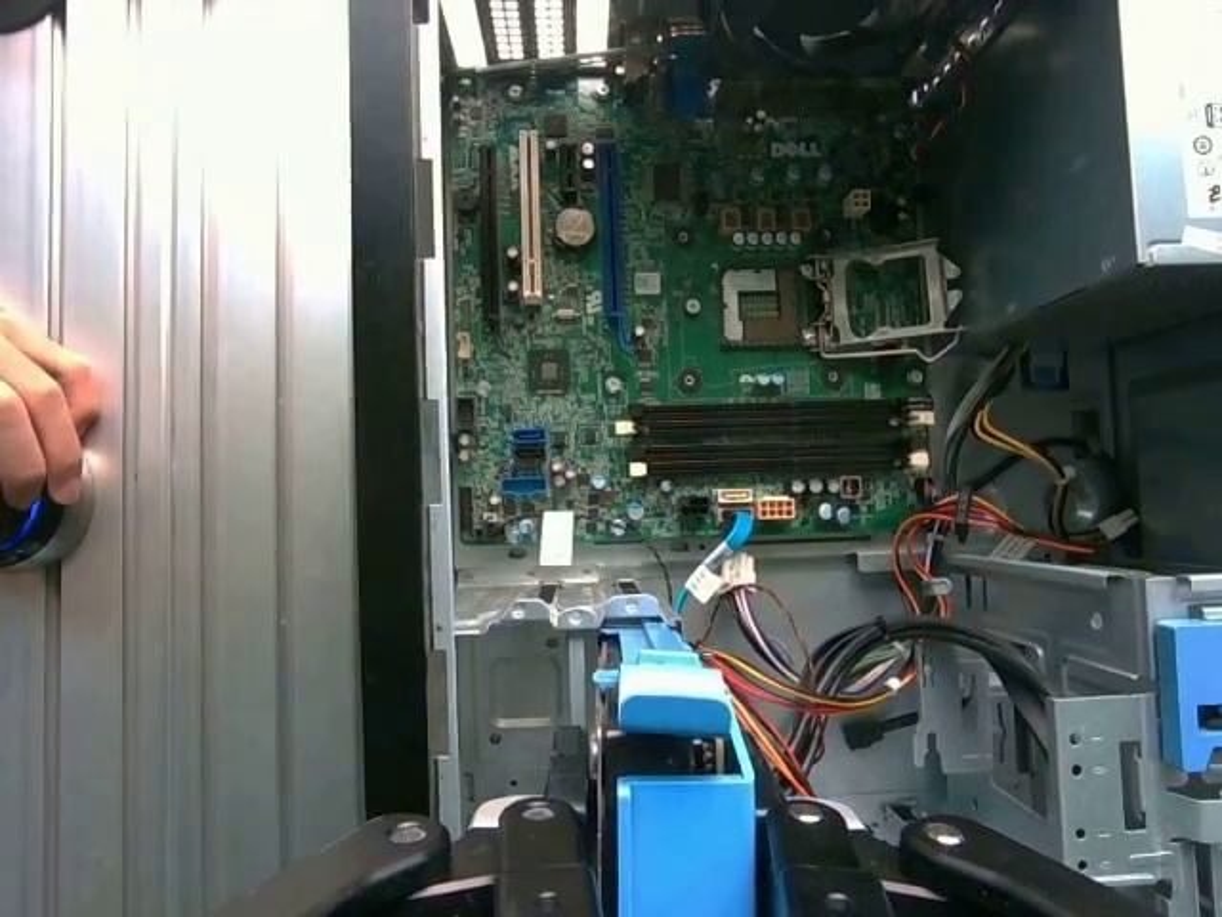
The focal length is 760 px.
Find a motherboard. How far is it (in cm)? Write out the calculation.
Position in the image: (690, 276)
Endpoints: (695, 98), (701, 537)
Size in the image = √((701 - 695)² + (537 - 98)²) = 439 px
Actual size ≈ 22.8 cm
Depth = focal length × actual size / size in the image = 760 × 22.8 / 439 = 39.5 cm
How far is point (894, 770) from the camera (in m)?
0.40
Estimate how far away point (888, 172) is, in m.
0.40
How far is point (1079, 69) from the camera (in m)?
0.28
